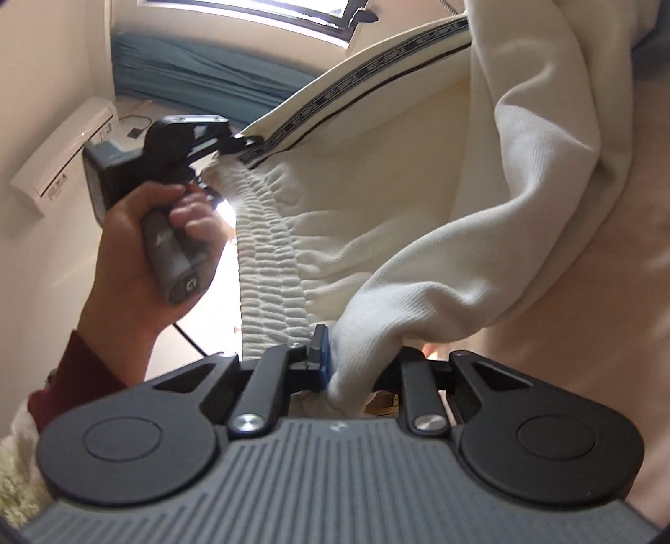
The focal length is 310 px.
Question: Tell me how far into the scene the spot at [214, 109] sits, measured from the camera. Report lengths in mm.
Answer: 1743mm from the camera.

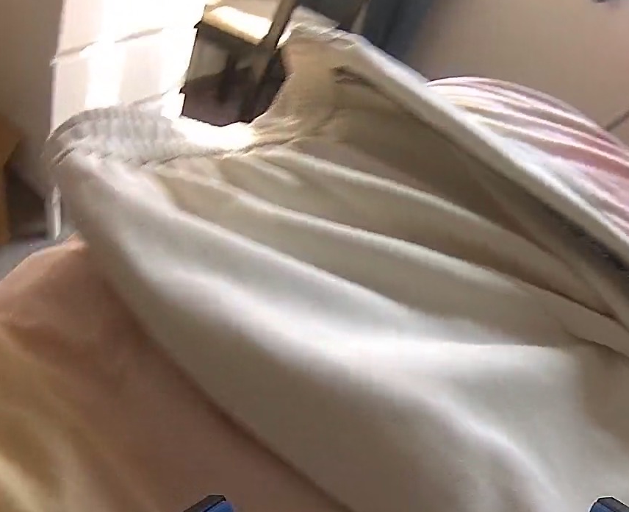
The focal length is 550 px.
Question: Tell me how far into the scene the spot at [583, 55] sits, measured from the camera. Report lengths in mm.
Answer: 1523mm from the camera.

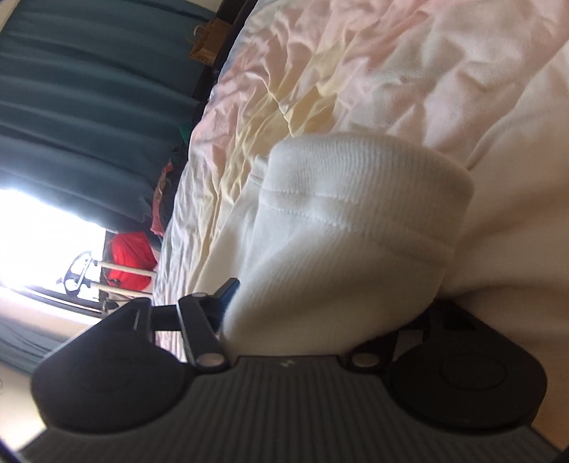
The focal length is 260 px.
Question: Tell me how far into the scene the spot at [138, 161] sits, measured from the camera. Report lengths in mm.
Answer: 1425mm from the camera.

